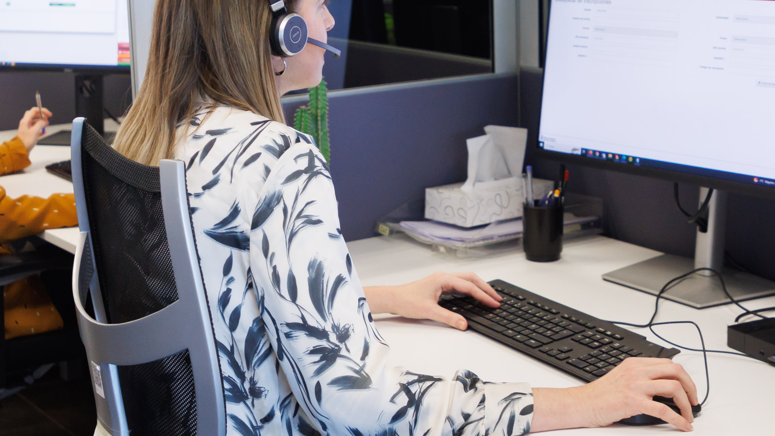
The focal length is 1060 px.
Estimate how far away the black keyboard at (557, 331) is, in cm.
136.9
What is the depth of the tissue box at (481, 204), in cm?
180.2
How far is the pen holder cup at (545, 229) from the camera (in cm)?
170.6
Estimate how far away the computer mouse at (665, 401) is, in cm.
112.7
